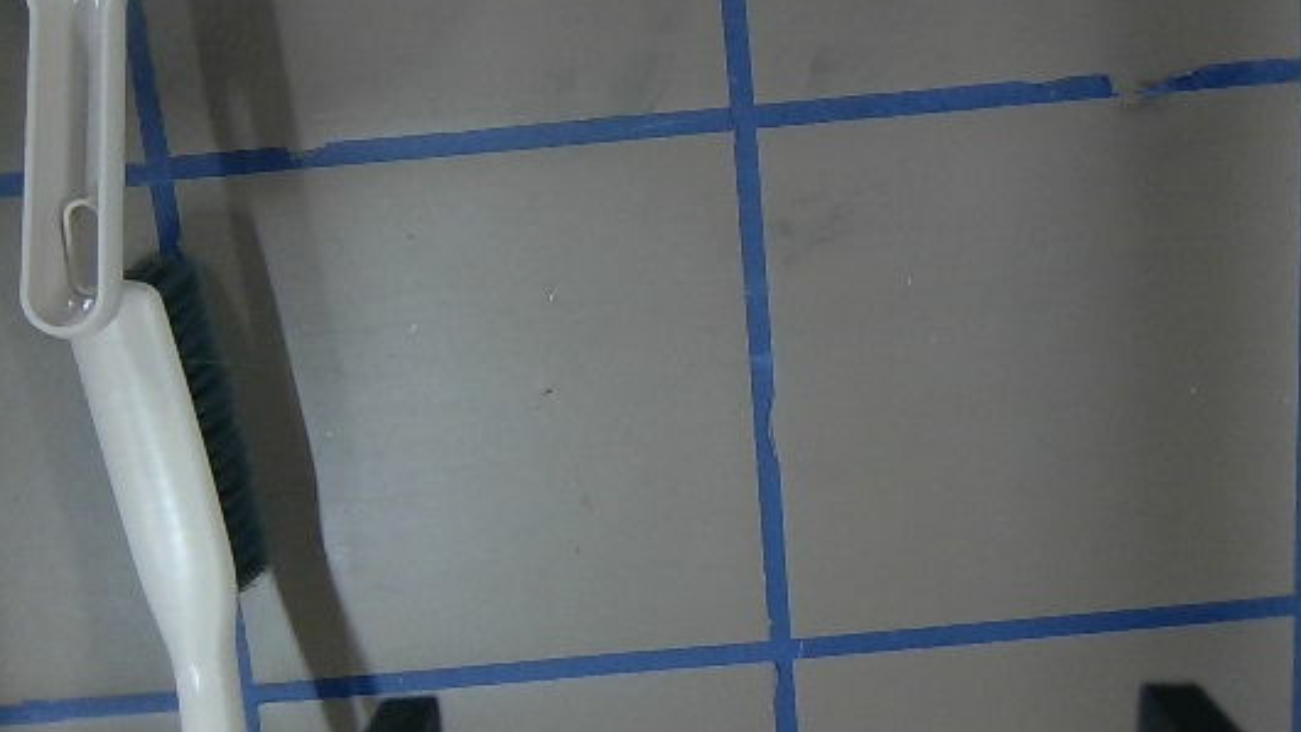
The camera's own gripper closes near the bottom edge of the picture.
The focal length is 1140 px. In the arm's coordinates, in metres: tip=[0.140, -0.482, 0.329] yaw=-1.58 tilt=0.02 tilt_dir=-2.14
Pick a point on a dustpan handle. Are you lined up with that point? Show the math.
Dustpan handle: at (72, 212)
Spot straight below the gripper: (723, 352)
Offset right in the picture ≈ -0.233 m
Offset up in the picture ≈ 0.069 m
Picture right, in the arm's axes = (cos(yaw), sin(yaw)) = (cos(-1.58), sin(-1.58)) = (-0.009, -1.000)
Picture up, in the arm's axes = (-sin(yaw), cos(yaw)) = (1.000, -0.009)
Move = offset right × picture right + offset up × picture up = -0.233 × (-0.009, -1.000) + 0.069 × (1.000, -0.009) = (0.071, 0.232) m
Target = tip + move = (0.140, -0.482) + (0.071, 0.232) = (0.211, -0.250) m
Length of the move = √(0.071² + 0.232²) = 0.243 m
Lined up (within 0.02 m)? 0.243 ≥ 0.02, so no
